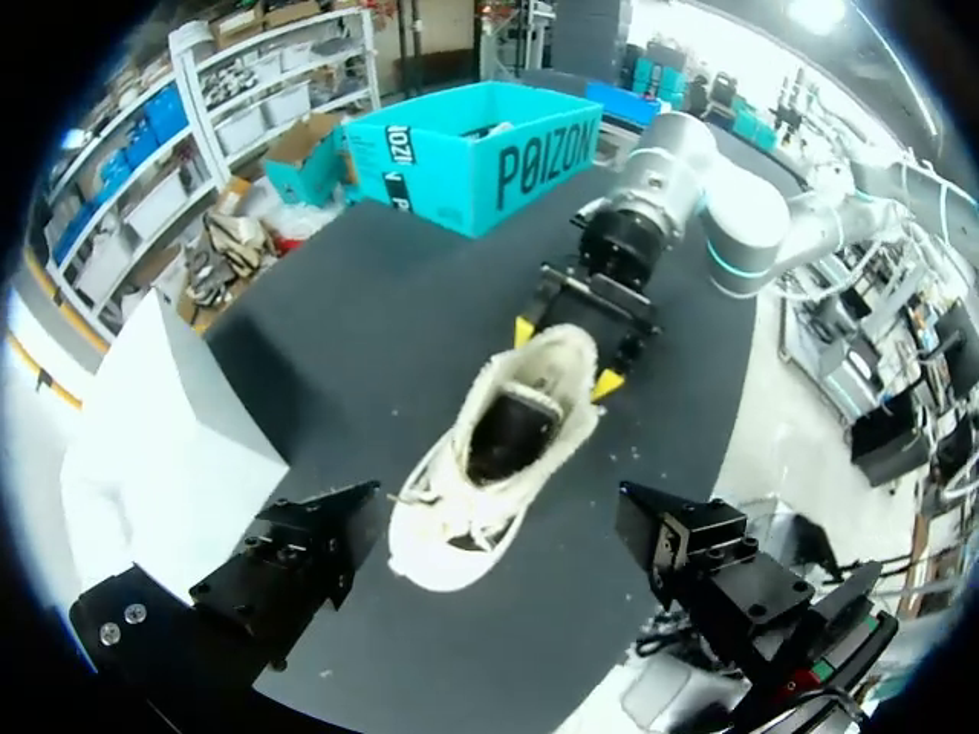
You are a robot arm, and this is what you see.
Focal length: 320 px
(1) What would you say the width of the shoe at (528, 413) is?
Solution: ~2.9 in
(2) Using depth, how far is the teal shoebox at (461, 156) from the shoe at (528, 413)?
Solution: ~12.1 in
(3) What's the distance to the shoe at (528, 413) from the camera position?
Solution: ~9.1 in
